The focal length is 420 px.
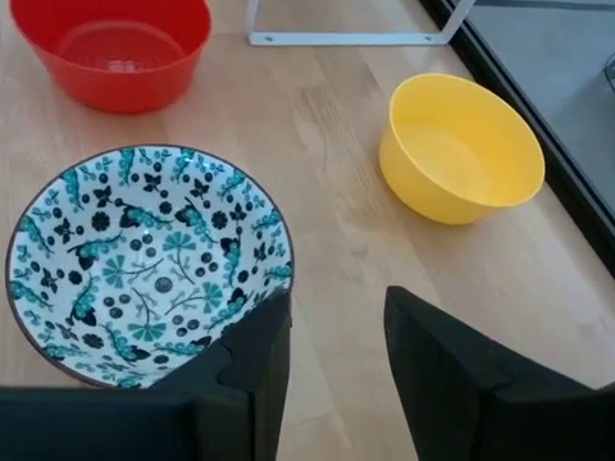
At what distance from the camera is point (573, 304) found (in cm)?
30.3

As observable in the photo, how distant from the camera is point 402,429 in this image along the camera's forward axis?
0.741ft

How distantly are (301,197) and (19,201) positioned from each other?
0.553ft

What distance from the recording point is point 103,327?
19.5cm

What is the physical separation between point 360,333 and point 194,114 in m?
0.188

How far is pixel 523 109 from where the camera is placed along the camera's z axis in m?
0.374

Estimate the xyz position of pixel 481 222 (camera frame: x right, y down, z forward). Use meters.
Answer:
(0.131, -0.006, 0.318)

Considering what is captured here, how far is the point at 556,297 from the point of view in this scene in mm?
301

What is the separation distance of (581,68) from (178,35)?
258.8cm

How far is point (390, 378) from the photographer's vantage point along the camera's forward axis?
238 mm

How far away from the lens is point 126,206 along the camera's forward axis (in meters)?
0.217

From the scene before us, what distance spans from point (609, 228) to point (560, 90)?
2156 millimetres

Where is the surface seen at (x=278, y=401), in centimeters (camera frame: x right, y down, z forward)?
(-0.6, 3.4, 8.2)

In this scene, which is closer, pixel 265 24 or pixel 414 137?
pixel 414 137

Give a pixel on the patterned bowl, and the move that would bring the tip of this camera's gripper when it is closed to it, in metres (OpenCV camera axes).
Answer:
[149, 266], offset (-0.093, 0.000, 0.113)

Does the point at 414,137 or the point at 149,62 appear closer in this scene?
the point at 149,62

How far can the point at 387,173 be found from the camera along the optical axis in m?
0.301

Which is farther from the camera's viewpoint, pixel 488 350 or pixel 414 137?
pixel 414 137
